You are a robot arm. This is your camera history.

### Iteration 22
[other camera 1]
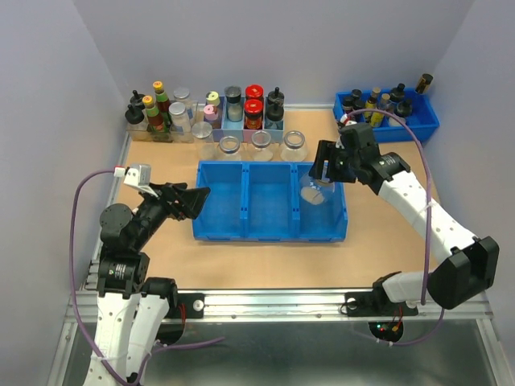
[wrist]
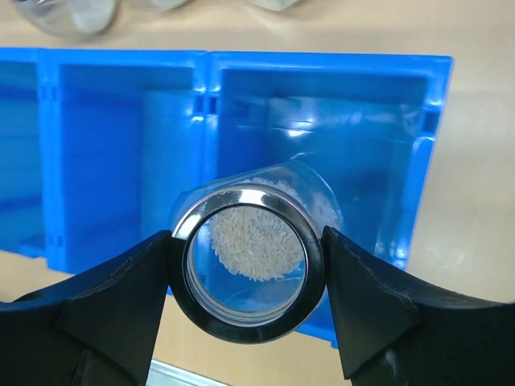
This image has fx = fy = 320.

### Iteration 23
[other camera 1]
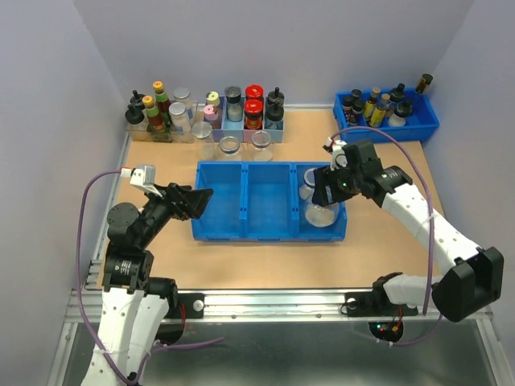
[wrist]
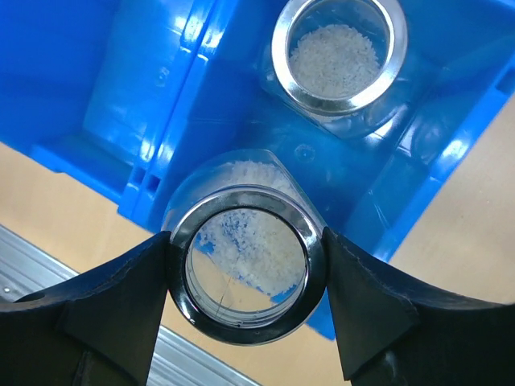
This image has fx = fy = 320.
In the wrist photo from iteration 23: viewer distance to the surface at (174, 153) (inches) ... 8
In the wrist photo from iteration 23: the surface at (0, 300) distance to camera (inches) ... 16
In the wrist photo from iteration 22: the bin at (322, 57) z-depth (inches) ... 8
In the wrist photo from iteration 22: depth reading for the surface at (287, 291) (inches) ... 5
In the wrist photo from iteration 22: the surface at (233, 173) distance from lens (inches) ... 10
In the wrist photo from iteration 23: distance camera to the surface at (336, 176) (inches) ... 11
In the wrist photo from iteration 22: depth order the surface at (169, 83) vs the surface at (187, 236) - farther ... surface at (169, 83)
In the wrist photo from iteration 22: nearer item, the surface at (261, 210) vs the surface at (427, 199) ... surface at (261, 210)
